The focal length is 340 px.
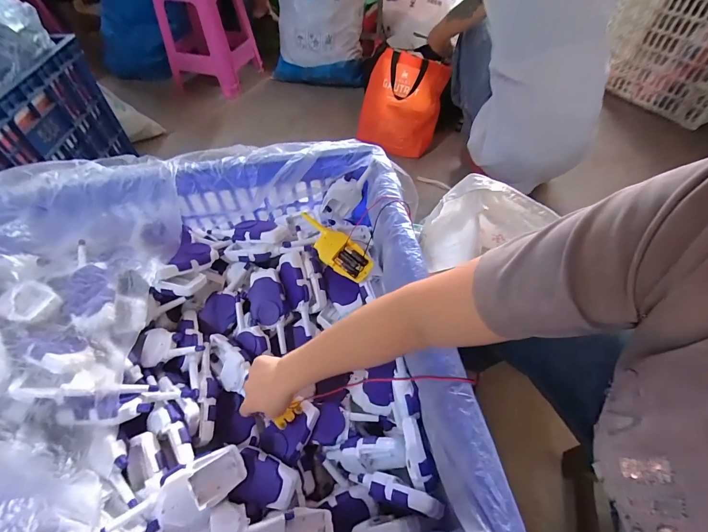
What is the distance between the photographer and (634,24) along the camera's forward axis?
59.24 inches

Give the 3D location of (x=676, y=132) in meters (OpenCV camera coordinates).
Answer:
(1.360, -0.563, 1.425)

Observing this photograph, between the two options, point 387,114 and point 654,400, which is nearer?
point 654,400

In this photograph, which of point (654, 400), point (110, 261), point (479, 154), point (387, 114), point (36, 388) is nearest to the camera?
point (654, 400)

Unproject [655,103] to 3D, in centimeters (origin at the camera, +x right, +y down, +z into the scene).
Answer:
(137.7, -74.0, 154.5)

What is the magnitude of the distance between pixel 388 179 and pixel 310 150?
16.5 centimetres

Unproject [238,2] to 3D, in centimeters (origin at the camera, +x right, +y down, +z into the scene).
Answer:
(-54.9, -125.5, 161.0)

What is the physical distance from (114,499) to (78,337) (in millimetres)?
221

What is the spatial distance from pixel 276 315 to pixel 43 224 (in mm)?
439

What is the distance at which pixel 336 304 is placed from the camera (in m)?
0.635

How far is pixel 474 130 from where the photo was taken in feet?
3.334

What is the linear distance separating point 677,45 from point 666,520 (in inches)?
76.58

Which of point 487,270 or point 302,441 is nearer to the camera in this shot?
point 487,270

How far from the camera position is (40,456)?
16.31 inches

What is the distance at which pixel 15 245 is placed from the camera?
539mm

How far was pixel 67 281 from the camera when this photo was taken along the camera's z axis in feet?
1.735

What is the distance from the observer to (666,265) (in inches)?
7.07

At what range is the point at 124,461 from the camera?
45.6 centimetres

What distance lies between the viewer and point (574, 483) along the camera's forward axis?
2.159ft

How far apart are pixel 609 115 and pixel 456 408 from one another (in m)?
1.560

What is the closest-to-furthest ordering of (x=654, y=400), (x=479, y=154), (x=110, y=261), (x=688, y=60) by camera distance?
(x=654, y=400) < (x=110, y=261) < (x=479, y=154) < (x=688, y=60)

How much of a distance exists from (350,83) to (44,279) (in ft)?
4.894

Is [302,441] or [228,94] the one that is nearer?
[302,441]
